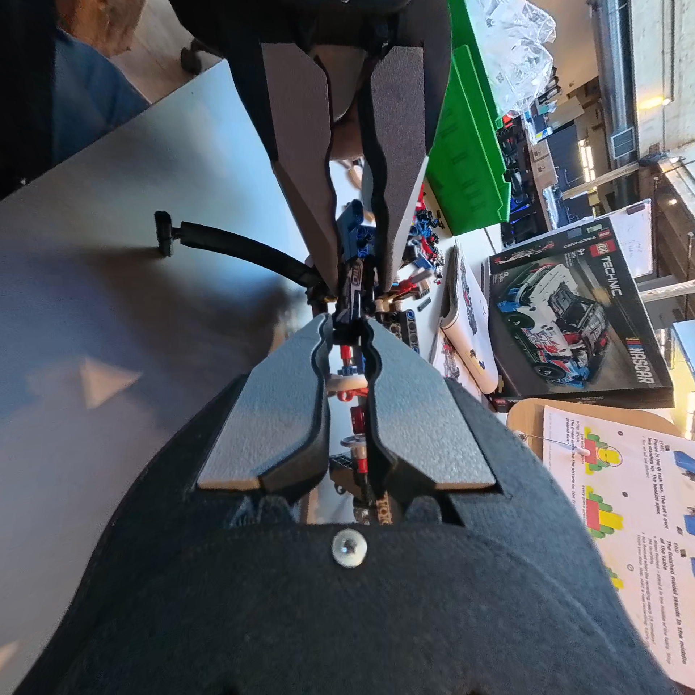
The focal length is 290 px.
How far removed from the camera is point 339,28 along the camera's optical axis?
4.83 inches

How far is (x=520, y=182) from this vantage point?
3448mm

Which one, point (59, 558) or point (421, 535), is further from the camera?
point (59, 558)

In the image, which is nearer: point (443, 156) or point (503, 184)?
point (443, 156)

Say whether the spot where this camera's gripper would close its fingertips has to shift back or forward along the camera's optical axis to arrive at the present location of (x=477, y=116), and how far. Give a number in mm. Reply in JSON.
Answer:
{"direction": "forward", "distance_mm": 459}

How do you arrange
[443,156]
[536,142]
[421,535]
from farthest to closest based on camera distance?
[536,142] → [443,156] → [421,535]

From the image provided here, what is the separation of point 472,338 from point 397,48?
0.447 m

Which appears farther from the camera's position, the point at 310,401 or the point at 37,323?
the point at 37,323

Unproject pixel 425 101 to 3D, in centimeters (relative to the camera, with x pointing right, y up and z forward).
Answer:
(3.5, 11.1, 13.1)

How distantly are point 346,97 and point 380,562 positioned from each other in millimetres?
185

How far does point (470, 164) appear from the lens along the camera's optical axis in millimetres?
497

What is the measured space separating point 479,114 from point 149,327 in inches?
29.24

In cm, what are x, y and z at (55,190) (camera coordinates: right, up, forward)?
(-16.8, 9.1, 16.8)

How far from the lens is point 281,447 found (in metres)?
0.072

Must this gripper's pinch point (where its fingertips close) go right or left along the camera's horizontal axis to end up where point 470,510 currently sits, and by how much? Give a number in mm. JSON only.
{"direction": "right", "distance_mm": 25}

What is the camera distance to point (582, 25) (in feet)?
15.994

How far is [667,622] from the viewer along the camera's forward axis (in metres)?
0.349

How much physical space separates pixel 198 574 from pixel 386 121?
167mm

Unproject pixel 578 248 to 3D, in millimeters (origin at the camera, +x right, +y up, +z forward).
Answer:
(535, 229, 675)

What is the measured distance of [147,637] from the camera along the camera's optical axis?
0.040 metres

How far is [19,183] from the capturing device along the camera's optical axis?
0.516 ft

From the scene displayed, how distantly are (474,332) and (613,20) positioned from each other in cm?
773.7

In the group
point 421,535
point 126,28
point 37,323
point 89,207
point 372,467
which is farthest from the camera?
point 126,28

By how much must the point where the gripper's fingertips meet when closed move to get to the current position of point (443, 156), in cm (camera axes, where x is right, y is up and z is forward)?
(16.8, 31.9, 35.4)

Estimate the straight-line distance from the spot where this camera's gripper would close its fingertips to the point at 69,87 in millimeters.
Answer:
382

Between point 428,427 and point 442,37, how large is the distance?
0.163 m

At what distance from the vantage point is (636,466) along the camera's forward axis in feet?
1.409
